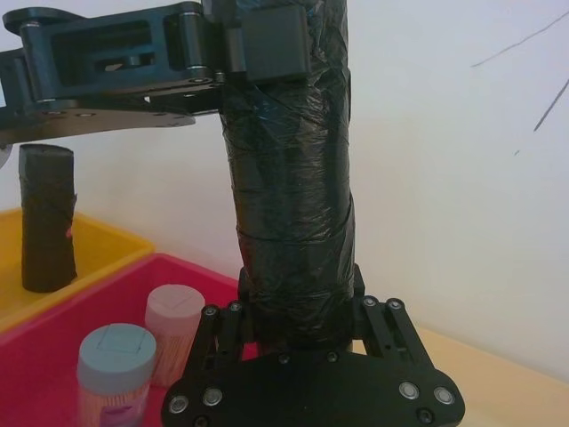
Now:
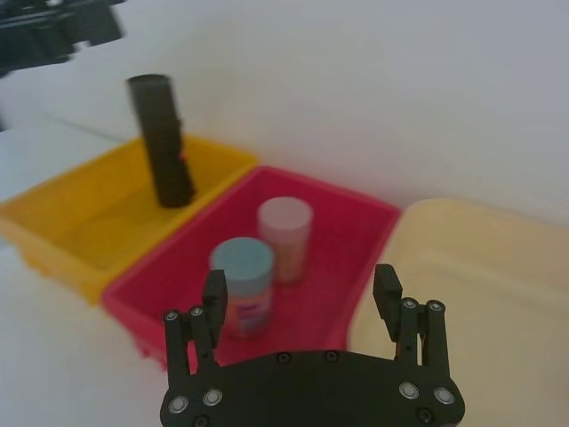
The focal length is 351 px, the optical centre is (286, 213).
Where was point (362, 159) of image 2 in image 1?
hidden
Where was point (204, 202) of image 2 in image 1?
[83, 283]
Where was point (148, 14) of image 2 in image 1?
hidden
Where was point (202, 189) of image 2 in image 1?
[82, 273]
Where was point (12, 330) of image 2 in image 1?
out of view
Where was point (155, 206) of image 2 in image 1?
[17, 288]
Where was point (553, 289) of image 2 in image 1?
hidden
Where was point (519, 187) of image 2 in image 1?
[396, 291]
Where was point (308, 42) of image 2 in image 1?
[219, 143]
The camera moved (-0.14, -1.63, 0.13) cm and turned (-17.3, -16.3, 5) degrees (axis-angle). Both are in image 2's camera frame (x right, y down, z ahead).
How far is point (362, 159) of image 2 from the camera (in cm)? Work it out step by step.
In image 1: hidden, so can't triangulate
Depth by eye ≈ 42.7 cm
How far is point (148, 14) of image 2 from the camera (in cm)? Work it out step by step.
In image 1: hidden, so can't triangulate
Depth by eye ≈ 45.5 cm
